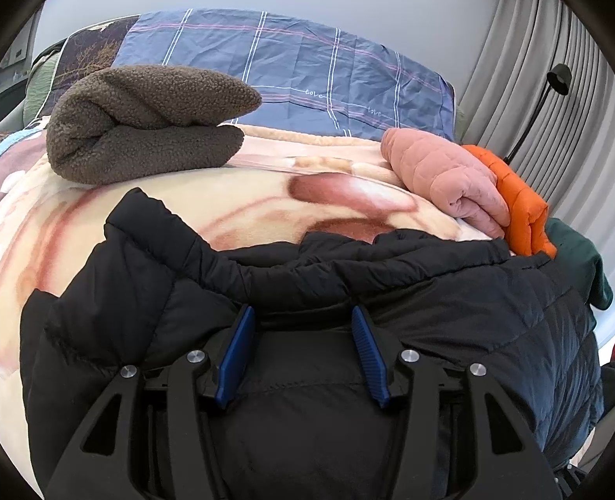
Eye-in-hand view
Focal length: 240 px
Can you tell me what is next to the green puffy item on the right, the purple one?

The puffy item next to the green one is orange, not purple.

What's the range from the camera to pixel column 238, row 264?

About 0.125 m

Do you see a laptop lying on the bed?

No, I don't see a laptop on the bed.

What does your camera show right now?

My gripper is at a large black puffy item on a bed with a patterned blanket, with a folded fuzzy item, some colourful puffy items and a blue plaid fabric behind it.

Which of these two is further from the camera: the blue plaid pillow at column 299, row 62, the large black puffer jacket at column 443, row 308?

The blue plaid pillow

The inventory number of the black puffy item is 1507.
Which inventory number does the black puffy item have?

Inventory number 1507.

